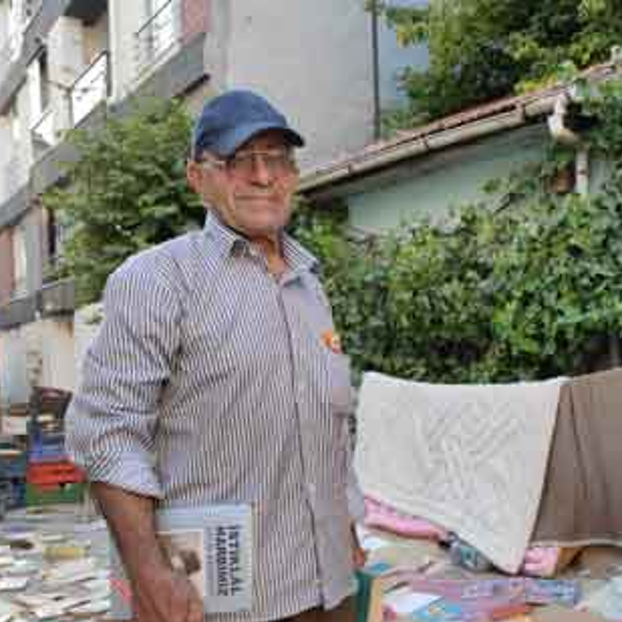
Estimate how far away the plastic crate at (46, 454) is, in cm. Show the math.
Endpoints: (28, 453), (67, 452)
True span ≈ 33.8 cm
Apparent span = sqrt((67 - 28)^2 + (453 - 452)^2) = 39 px
Focal length ≈ 750 px
Depth = focal length * true span / apparent span = 750 * 33.8 / 39 = 650.0 cm
